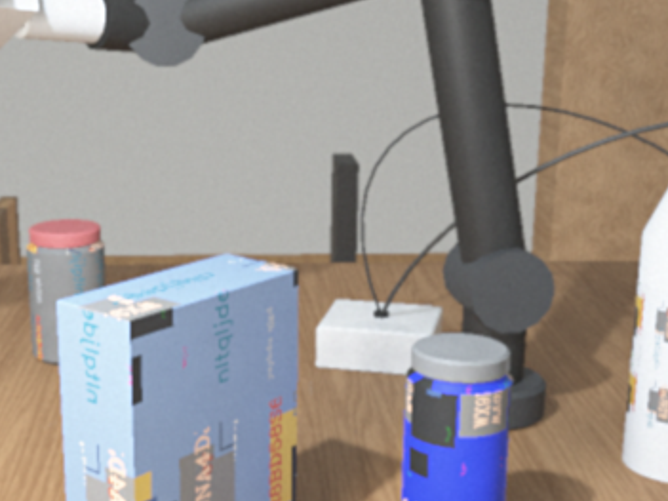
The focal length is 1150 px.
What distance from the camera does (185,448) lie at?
683 mm

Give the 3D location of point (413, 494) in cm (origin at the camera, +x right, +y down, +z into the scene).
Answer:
(5.1, 16.0, 77.0)

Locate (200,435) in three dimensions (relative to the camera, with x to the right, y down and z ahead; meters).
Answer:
(-0.080, 0.112, 0.692)

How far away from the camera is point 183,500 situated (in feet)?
2.26

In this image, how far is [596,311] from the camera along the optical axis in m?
1.38

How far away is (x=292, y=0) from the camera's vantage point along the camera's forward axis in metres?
0.98

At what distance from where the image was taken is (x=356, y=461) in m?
0.95

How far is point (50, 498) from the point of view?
85.8cm

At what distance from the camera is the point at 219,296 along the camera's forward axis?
2.252ft

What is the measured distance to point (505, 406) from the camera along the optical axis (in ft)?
2.48
